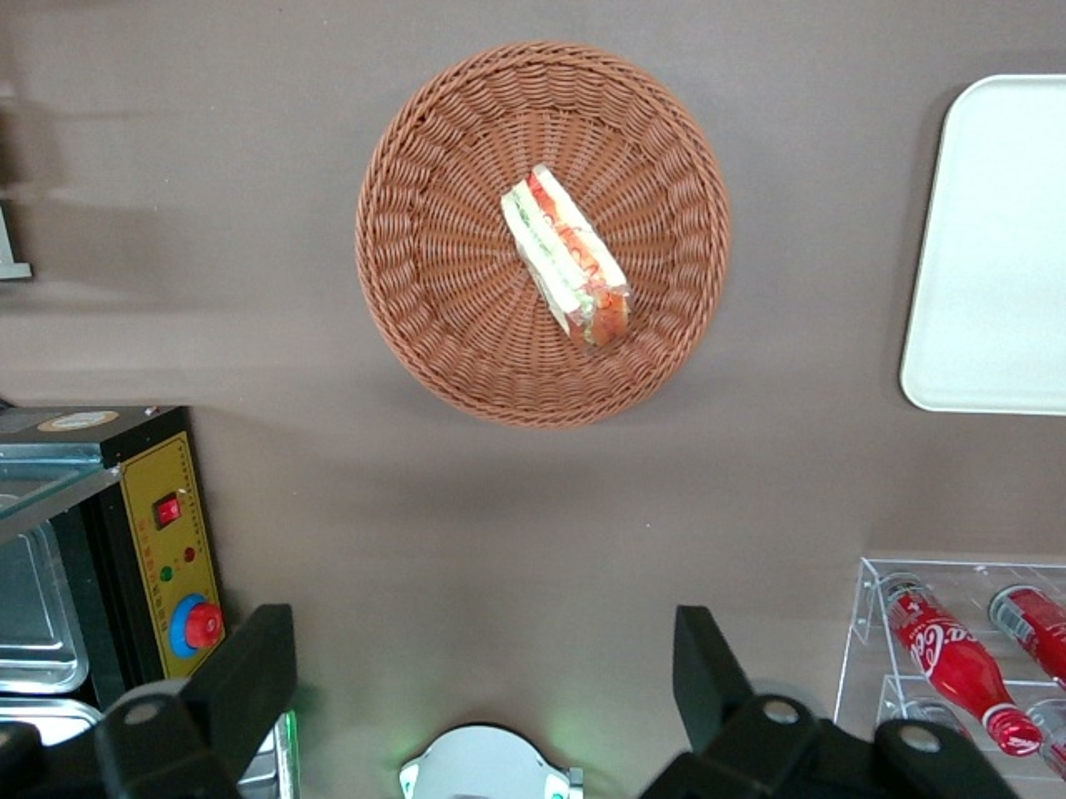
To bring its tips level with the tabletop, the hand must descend 43 cm.
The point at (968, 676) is 13 cm above the tabletop.
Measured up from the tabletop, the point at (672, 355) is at 6 cm.
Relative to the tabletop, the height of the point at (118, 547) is 12 cm.
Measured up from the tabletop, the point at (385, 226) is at 4 cm.
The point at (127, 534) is 11 cm above the tabletop.
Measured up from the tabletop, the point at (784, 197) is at 0 cm.
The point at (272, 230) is 0 cm above the tabletop.
